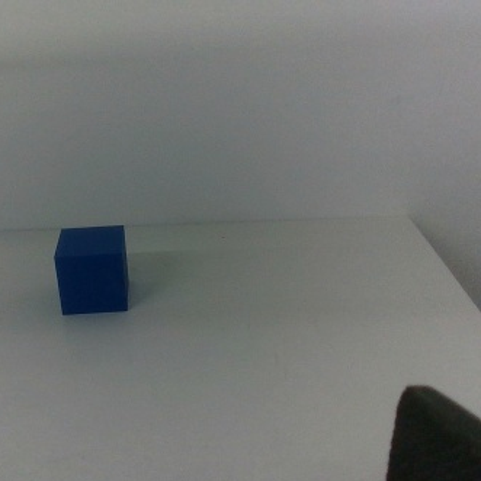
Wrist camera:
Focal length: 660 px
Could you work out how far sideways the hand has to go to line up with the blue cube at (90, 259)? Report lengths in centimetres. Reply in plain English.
It comes to 5.7 centimeters to the left.
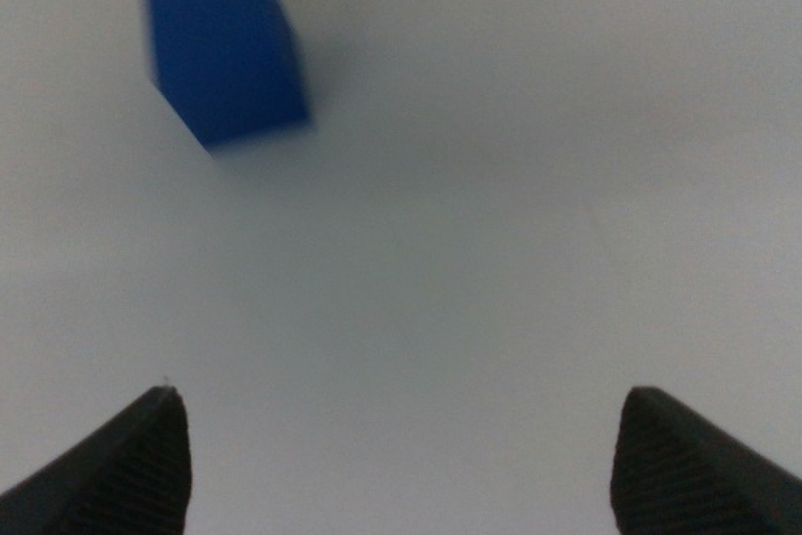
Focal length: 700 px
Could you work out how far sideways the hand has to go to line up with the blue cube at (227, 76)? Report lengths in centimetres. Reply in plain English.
It comes to 5.9 centimeters to the left.
